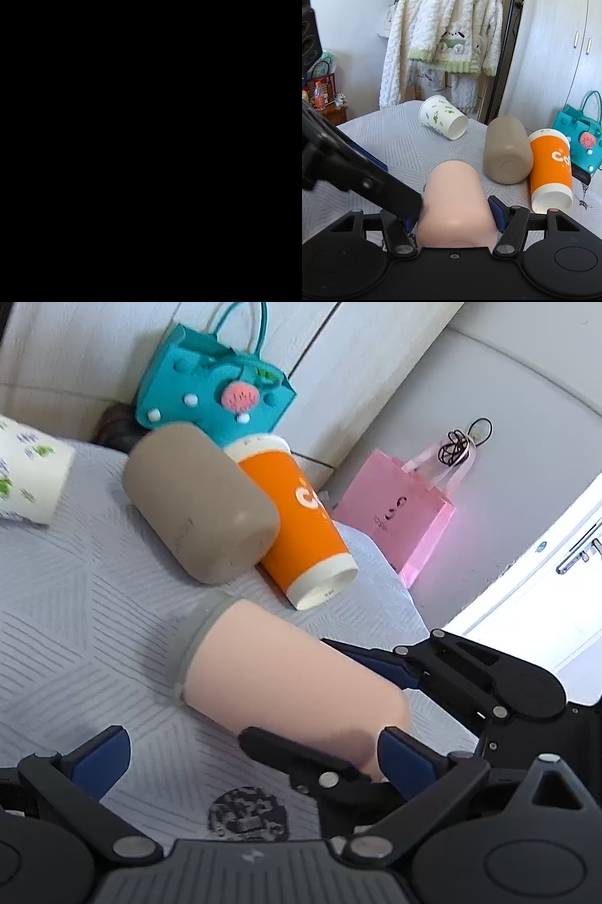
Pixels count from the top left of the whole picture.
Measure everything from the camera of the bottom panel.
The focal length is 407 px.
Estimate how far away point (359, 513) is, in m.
1.02
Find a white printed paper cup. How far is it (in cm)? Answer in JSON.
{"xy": [1, 470], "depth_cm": 17.8}
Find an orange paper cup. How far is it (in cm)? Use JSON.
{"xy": [299, 517], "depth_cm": 28.8}
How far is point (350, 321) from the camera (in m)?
0.76
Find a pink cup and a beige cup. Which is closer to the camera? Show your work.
Pink cup: at (288, 686), depth: about 17.0 cm
Beige cup: at (202, 501), depth: about 23.6 cm
Depths: 17.0 < 23.6
Answer: pink cup
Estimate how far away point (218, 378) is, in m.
0.65
